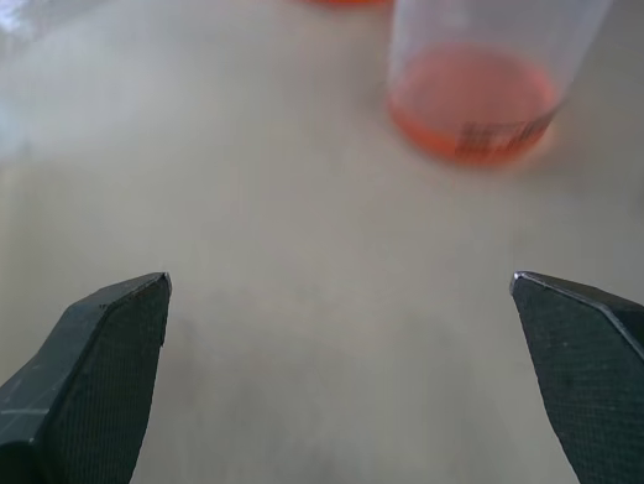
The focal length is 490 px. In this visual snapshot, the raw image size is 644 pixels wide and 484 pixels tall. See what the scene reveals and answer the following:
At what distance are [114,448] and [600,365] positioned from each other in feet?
0.239

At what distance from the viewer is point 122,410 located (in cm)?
7.3

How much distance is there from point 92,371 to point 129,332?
0.014 metres

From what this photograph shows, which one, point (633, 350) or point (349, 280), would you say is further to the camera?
point (349, 280)

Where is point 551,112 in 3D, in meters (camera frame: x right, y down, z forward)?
(0.083, -0.047, 0.186)

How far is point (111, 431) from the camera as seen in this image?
6.9cm

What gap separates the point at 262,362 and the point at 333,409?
2.2 centimetres

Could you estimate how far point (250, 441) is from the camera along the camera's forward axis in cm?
11.7

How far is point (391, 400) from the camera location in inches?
4.89

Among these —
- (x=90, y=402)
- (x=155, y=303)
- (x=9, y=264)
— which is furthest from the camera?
(x=9, y=264)

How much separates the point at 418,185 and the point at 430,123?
0.93 inches

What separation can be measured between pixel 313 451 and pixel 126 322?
0.063 meters

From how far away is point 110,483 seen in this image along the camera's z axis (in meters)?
0.067

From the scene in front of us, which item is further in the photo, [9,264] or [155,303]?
[9,264]

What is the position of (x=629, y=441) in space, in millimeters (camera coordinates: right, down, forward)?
(42, 27, 68)

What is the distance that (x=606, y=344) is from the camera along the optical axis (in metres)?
0.075

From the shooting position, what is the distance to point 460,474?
0.111 m

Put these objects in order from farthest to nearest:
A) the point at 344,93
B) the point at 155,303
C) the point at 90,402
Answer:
the point at 344,93 > the point at 155,303 > the point at 90,402

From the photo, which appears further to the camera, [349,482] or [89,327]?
[349,482]

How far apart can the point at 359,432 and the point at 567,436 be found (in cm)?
5.2

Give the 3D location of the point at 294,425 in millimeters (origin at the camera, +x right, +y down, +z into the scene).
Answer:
(-7, 45, 121)

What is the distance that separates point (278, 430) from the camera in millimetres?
120

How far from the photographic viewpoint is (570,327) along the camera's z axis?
8.4 cm
